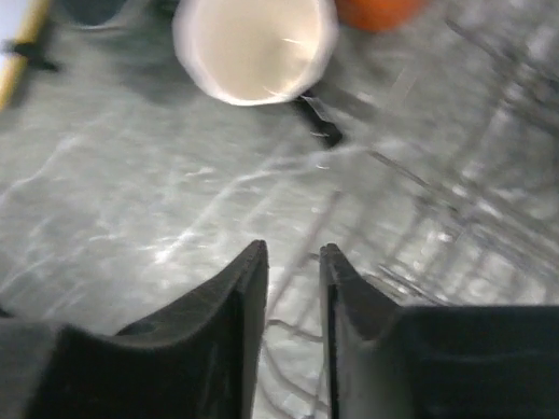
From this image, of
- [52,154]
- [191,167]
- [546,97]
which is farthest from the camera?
[52,154]

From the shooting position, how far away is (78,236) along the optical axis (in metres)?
0.397

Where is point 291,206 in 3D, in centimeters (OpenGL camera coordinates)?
(1.0, 0.3, -35.2)

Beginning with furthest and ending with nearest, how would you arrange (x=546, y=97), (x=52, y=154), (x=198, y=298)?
1. (x=52, y=154)
2. (x=546, y=97)
3. (x=198, y=298)

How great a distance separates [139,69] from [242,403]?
1.086ft

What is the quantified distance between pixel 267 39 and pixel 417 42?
0.117 m

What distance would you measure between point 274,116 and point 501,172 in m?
0.185

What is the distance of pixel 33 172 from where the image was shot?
0.399 meters

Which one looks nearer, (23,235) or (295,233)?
(295,233)

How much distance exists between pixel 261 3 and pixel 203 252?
205 millimetres

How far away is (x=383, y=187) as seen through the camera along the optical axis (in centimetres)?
33.4

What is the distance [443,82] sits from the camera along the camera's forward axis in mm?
316

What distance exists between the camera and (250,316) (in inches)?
4.46

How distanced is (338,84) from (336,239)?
125mm

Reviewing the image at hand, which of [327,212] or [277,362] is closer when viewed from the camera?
[327,212]

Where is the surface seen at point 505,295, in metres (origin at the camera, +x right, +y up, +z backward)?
(0.178, -0.068, -0.322)

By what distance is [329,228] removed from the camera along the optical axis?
34.7cm

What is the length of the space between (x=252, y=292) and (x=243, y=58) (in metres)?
0.233

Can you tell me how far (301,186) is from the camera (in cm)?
34.8

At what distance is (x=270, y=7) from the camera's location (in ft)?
0.911

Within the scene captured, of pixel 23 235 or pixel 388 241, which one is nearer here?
pixel 388 241

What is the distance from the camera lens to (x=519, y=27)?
11.82 inches

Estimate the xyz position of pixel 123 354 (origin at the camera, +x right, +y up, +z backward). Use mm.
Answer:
(-16, -15, -44)
